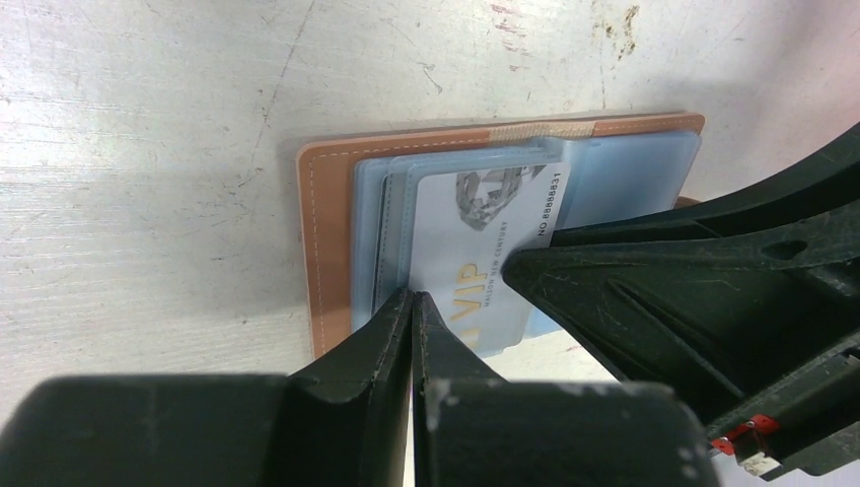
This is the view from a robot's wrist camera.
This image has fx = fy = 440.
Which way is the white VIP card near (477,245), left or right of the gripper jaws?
right
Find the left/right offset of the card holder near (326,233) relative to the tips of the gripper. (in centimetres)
left by 2.5
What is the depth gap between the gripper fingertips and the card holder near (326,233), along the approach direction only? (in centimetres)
0.5
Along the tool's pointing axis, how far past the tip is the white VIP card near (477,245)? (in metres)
0.016
